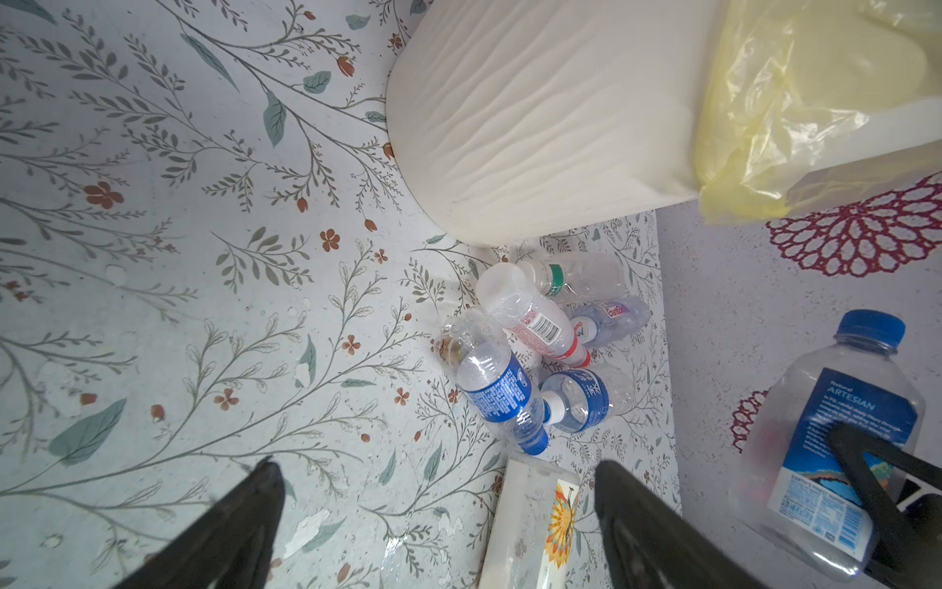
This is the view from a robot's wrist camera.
> So how far away from us is the blue-labelled bottle at column 488, row 373 in this picture? Roughly is fine.
11 inches
> Looking at the picture, what's the actual width of the blue-labelled bottle at column 488, row 373? Roughly is fine.
2 inches
> Length of the blue-labelled bottle at column 488, row 373? Roughly is fine.
6 inches
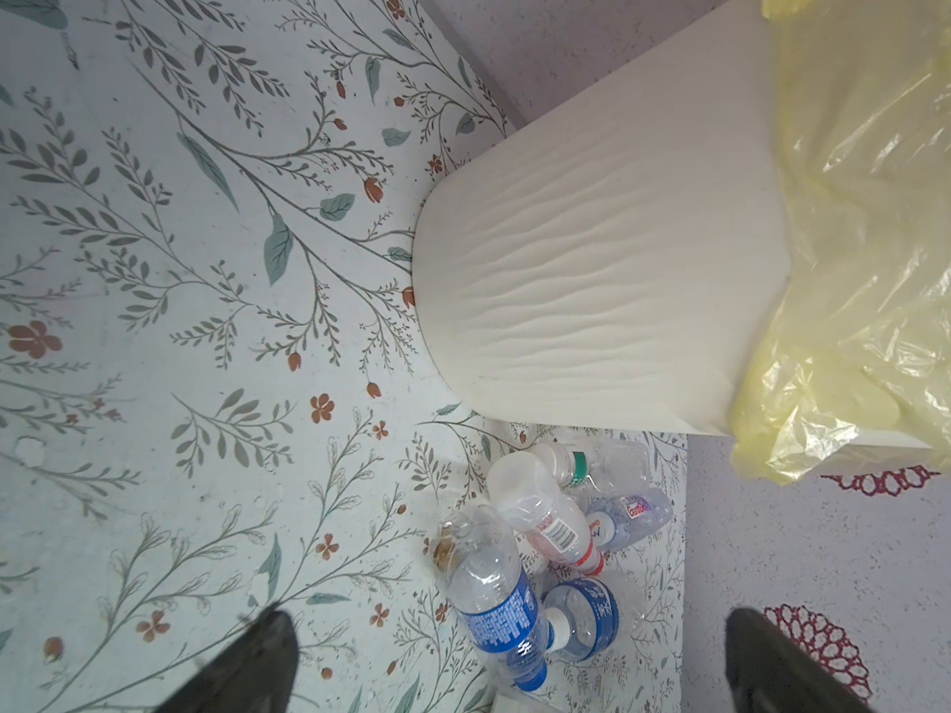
> So how far away from us is the yellow bag in this picture? Roughly is fine.
7 inches
> Looking at the picture, what's the actual width of the blue-capped bottle at column 485, row 586? Roughly is fine.
2 inches
> Length of the blue-capped bottle at column 485, row 586? Roughly is fine.
6 inches
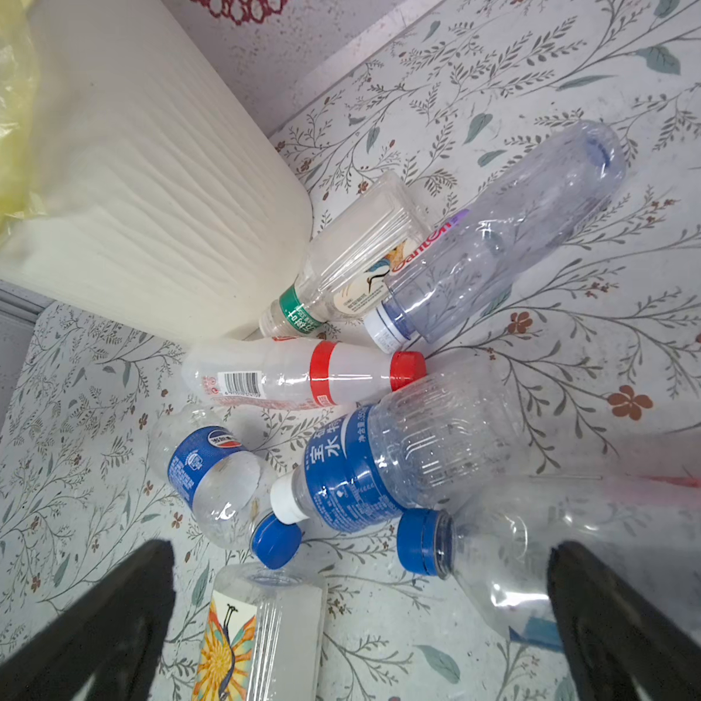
> So how far away from us is the white label at column 233, row 382 in this picture? Roughly is fine.
12 inches
